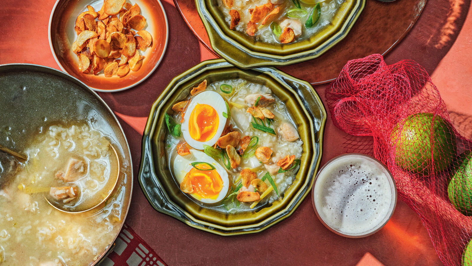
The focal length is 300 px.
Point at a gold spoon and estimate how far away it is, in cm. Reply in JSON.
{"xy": [89, 208], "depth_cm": 27.3}
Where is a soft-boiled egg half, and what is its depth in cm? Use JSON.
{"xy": [204, 119], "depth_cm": 28.1}
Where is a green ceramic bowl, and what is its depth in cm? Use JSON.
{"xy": [207, 215], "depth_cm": 28.1}
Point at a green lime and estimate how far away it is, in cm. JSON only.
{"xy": [424, 143], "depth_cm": 25.9}
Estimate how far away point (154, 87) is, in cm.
30.2
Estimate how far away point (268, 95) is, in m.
0.283
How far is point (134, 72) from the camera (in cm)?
29.6
